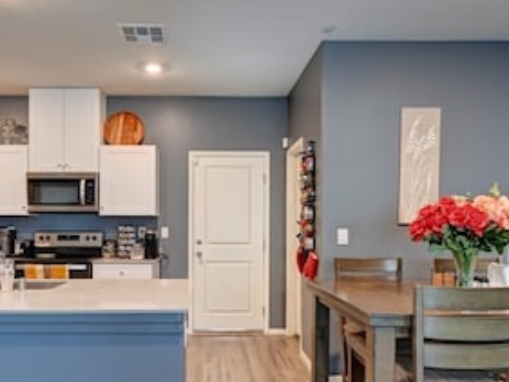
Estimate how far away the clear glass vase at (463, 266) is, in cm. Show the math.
Endpoints: (464, 250), (469, 286)
True size ~ 18.0 cm
Apparent size = sqrt((469 - 464)**2 + (286 - 250)**2) = 36 px
Focal length ~ 470 px
Distance from the camera = focal length * true size / apparent size = 470 * 18.0 / 36 = 235.0 cm
